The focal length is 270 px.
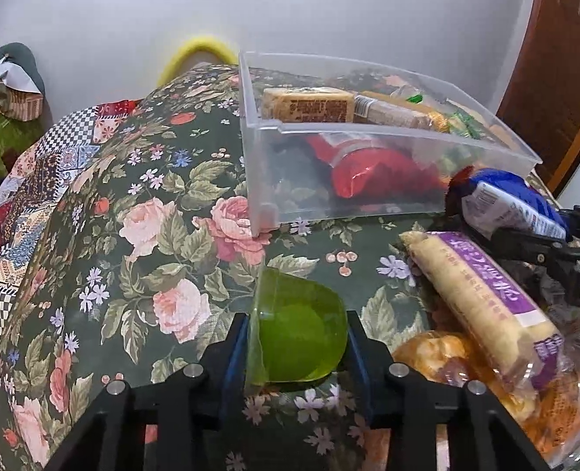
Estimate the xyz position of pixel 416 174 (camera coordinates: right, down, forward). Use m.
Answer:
(0.079, -0.039, 0.153)

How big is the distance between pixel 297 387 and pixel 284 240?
87 millimetres

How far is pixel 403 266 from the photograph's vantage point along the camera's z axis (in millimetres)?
153

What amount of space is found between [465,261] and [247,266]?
4.75 inches

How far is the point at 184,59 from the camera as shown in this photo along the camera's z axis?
101.7 centimetres

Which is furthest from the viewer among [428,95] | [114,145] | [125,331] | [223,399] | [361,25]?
[361,25]

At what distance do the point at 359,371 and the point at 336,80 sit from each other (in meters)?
0.26

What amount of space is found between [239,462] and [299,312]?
76mm

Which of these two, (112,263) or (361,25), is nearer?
(112,263)

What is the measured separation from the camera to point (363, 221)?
0.584 ft

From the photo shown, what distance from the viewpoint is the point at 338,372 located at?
0.11m

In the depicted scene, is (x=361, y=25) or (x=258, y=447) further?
(x=361, y=25)

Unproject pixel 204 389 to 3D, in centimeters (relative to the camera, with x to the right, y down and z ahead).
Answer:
(-2.5, 4.4, 6.5)

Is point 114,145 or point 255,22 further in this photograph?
point 255,22

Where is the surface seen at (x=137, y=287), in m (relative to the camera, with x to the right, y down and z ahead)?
(-0.091, 0.030, 0.139)

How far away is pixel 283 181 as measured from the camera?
0.14 m

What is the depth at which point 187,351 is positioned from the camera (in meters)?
0.12

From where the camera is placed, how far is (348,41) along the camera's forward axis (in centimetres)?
113.4

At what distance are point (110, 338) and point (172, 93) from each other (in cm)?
39.9

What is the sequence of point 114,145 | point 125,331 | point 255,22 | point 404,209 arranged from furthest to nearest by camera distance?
point 255,22 → point 114,145 → point 404,209 → point 125,331

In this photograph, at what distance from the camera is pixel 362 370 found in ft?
0.24

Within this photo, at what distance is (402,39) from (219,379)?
1726 mm

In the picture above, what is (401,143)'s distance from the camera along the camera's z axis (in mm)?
129
